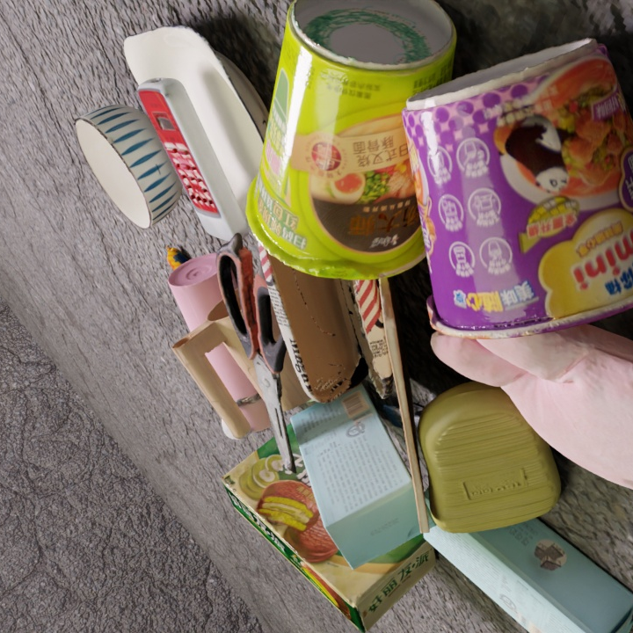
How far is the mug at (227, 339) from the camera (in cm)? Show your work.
Edge pixels: (219, 302), (288, 410)
Real size parallel to the image plane ≈ 11.5 cm
Size in pixels = √((288 − 219)² + (410 − 302)²) = 128 px
Focal length ≈ 810 px
Distance = focal length × real size / size in pixels = 810 × 11.5 / 128 = 72.8 cm
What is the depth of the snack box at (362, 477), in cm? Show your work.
Edge pixels: (327, 402), (388, 552)
Real size parallel to the image plane ≈ 13.5 cm
Size in pixels = √((388 − 327)² + (552 − 402)²) = 162 px
Distance = focal length × real size / size in pixels = 810 × 13.5 / 162 = 67.5 cm
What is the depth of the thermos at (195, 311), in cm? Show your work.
Edge pixels: (197, 256), (254, 431)
Real size parallel to the image plane ≈ 19.5 cm
Size in pixels = √((254 − 197)² + (431 − 256)²) = 184 px
Distance = focal length × real size / size in pixels = 810 × 19.5 / 184 = 85.8 cm
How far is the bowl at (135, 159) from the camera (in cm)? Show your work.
Edge pixels: (97, 109), (156, 223)
Real size parallel to the image plane ≈ 12.0 cm
Size in pixels = √((156 − 97)² + (223 − 109)²) = 128 px
Distance = focal length × real size / size in pixels = 810 × 12.0 / 128 = 75.9 cm
